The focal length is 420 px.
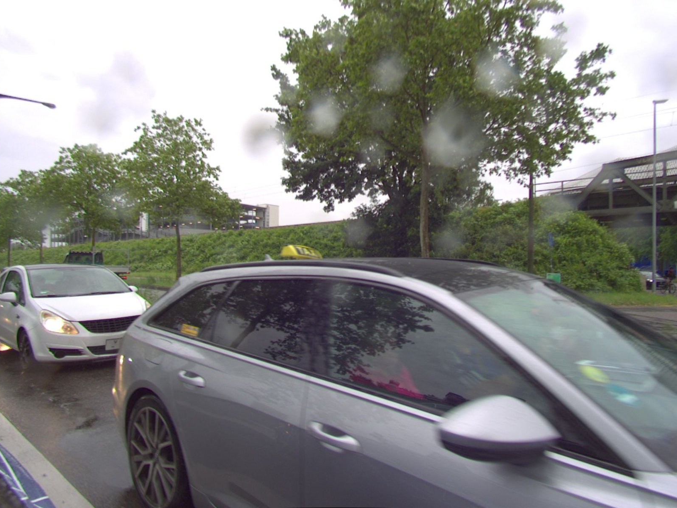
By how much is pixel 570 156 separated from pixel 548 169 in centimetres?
426

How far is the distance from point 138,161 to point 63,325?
22845 mm

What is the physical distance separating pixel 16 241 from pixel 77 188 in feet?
92.6

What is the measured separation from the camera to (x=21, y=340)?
18.9 feet

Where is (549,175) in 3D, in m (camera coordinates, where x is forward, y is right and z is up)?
(14.35, 7.20, 2.60)

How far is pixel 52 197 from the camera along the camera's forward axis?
36087 millimetres

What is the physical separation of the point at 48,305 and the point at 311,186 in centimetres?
2364

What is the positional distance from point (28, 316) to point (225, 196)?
23370 millimetres

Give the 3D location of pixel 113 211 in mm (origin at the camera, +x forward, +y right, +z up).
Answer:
(34981, -18660, 3406)

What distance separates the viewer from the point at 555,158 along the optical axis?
49.4 ft

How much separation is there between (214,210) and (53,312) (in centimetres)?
2213

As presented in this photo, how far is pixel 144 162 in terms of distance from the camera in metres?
25.4

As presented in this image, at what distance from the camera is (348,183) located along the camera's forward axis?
23134 millimetres

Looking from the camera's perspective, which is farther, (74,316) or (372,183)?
(372,183)

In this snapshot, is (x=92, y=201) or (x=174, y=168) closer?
(x=174, y=168)

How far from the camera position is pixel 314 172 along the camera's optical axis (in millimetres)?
25650

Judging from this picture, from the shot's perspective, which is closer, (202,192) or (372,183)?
(372,183)

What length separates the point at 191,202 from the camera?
27.0m

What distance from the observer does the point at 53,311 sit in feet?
18.3

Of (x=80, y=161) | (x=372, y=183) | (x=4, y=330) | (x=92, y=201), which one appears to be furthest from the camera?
(x=80, y=161)

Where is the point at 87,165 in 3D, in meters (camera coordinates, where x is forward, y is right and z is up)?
(35.93, -21.34, 7.34)

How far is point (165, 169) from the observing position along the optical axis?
83.2ft

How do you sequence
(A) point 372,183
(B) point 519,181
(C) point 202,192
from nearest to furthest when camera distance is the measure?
(B) point 519,181
(A) point 372,183
(C) point 202,192
